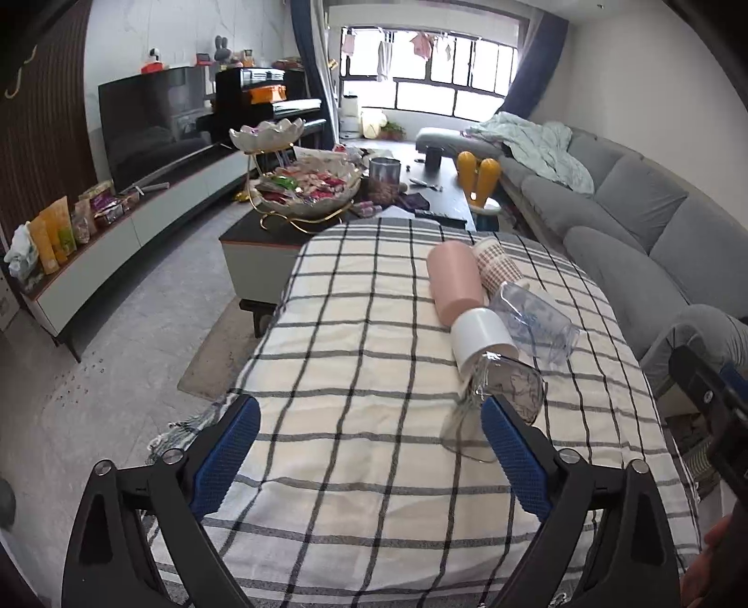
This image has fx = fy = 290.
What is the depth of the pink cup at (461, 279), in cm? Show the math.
Real span ≈ 6.7 cm
Edges: (430, 288), (479, 275)
Span in the image = √((479 - 430)² + (288 - 275)²) = 51 px
Distance = focal length · real span / span in the image = 290 · 6.7 / 51 = 38.1 cm
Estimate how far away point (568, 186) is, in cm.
148.9
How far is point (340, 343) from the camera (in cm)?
33.5
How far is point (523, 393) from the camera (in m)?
0.192
